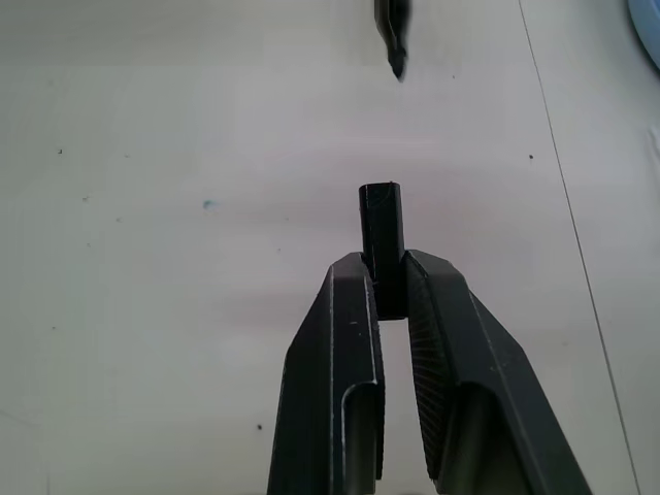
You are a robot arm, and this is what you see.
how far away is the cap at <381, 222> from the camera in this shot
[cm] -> Approximately 9.9 cm.
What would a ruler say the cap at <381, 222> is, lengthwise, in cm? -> That's around 3.3 cm.
